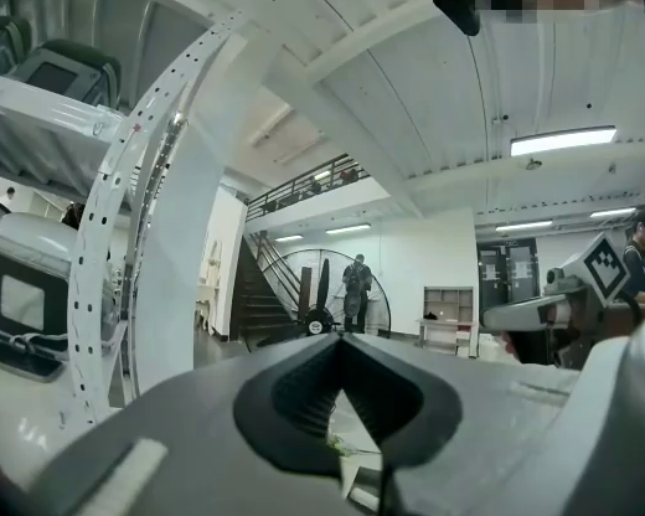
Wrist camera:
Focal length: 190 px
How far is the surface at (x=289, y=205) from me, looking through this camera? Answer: 13.9 feet
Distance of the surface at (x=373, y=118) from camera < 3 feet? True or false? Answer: False
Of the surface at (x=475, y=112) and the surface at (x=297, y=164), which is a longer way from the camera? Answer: The surface at (x=297, y=164)
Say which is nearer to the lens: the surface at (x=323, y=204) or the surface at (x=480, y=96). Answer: The surface at (x=480, y=96)
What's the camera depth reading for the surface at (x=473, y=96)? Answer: 3.2 feet
